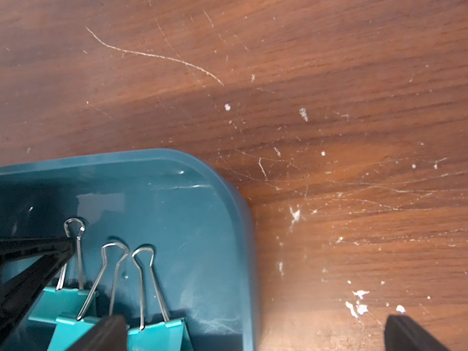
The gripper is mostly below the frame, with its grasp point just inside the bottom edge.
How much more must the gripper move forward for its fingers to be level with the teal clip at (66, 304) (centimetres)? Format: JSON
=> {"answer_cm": 10.3}
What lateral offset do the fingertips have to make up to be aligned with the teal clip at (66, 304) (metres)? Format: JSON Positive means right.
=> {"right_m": -0.150}
